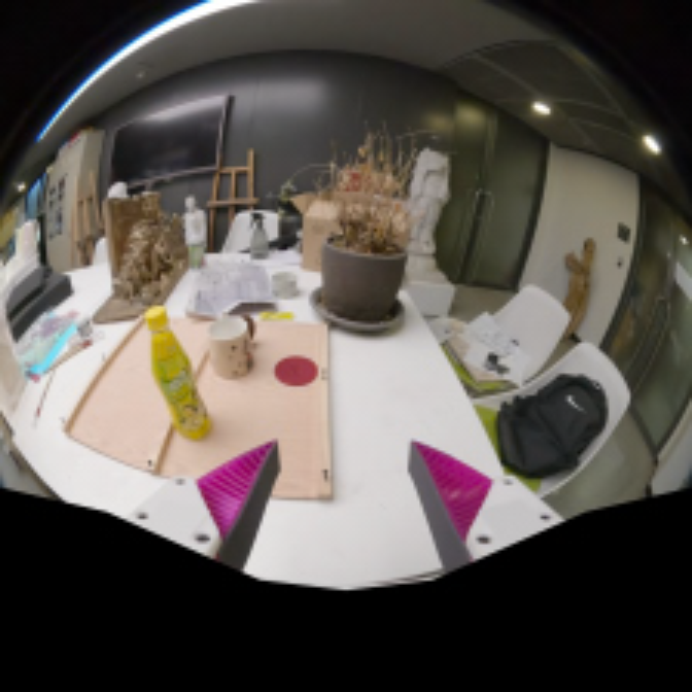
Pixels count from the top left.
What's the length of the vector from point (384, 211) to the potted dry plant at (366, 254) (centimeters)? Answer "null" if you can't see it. 16.3cm
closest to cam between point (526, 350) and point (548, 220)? point (526, 350)
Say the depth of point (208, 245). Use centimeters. 239.6cm
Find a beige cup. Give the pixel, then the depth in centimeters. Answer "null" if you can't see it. (233, 350), 47.7cm
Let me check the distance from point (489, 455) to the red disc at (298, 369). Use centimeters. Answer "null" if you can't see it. 41.9cm
